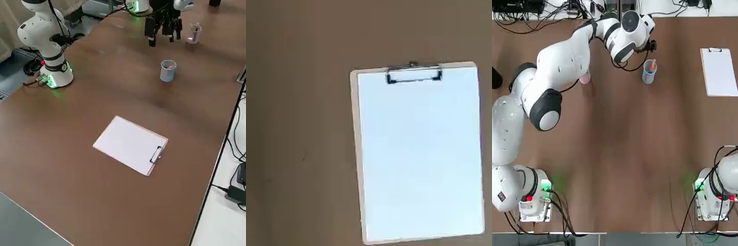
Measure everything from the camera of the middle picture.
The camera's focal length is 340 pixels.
(1) What's the length of the vector from the clipboard @ <422, 155> to the point at <427, 54>? No need to be exact.
Solution: 18 cm
(2) From where this photo was taken, how far away is the point at <478, 228>? No need to be exact.
Solution: 63 cm
(3) How far back from the lens is the clipboard @ <422, 155>? No need to be exact.
Solution: 61 cm
(4) From this vantage point, how far off is the point at <302, 30>? No need to be exact.
Solution: 58 cm
(5) How far away from the viewer does the point at <427, 54> sit? No need to be exact.
Solution: 61 cm
(6) How far apart, point to point, are the point at <301, 243> and the point at <466, 155>? No need to be exact.
Solution: 33 cm
